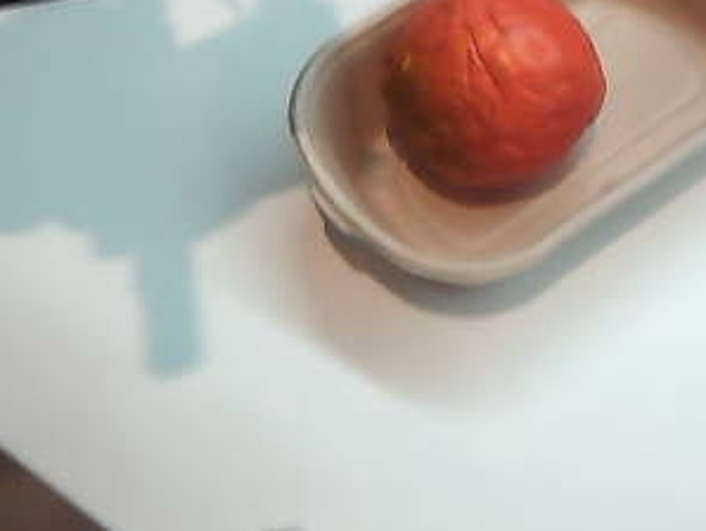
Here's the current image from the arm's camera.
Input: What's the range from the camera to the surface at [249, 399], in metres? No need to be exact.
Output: 0.38 metres.
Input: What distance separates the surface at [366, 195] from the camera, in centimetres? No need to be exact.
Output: 40 centimetres.
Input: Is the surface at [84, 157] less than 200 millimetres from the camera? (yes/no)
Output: No.
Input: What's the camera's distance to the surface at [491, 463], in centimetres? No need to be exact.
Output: 36 centimetres.
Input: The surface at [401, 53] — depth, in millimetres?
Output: 365 millimetres.
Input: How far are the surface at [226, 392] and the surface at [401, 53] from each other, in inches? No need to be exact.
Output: 5 inches.
